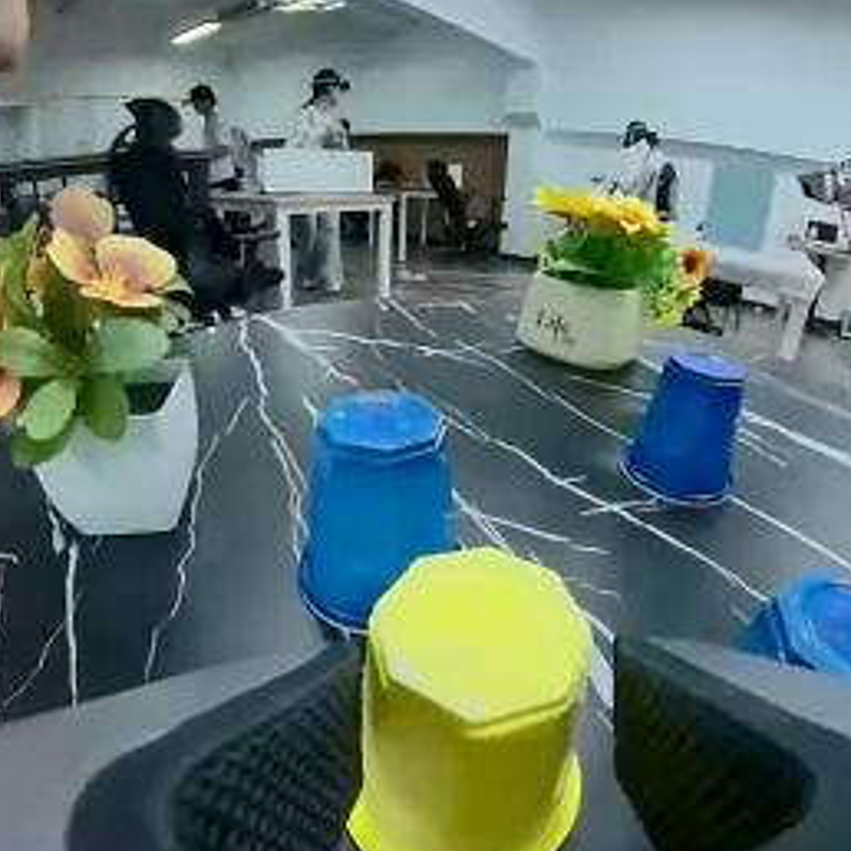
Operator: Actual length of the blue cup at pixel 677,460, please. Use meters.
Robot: 0.086 m
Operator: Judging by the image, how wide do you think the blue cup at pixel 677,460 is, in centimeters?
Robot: 5.5 cm
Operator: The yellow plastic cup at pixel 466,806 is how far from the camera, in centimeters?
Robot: 9.0 cm
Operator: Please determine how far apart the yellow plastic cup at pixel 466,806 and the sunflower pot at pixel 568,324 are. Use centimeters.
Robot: 42.4 cm
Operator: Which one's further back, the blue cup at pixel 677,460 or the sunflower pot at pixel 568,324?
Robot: the sunflower pot
